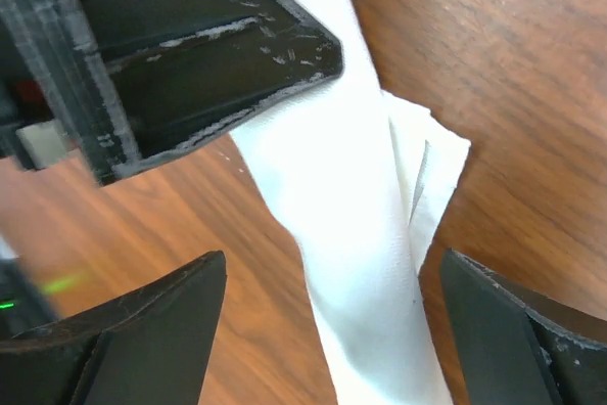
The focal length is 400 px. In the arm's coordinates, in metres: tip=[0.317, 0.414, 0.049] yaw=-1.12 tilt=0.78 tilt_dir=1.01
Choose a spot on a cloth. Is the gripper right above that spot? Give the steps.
Cloth: pixel (355, 169)
Where the gripper would land: (336, 255)
Gap right in the picture ~ 0.006 m
Gap up in the picture ~ 0.033 m
Picture right, in the arm's axes = (cos(yaw), sin(yaw)) = (cos(-1.12), sin(-1.12)) = (0.436, -0.900)
Picture up, in the arm's axes = (-sin(yaw), cos(yaw)) = (0.900, 0.436)
Move = gap right * picture right + gap up * picture up = 0.006 * (0.436, -0.900) + 0.033 * (0.900, 0.436) = (0.032, 0.009) m
Target = tip + move = (0.317, 0.414) + (0.032, 0.009) = (0.349, 0.423) m
Length of the move = sqrt(0.032**2 + 0.009**2) = 0.033 m
Lined up (within 0.02 m)? 0.033 >= 0.02, so no
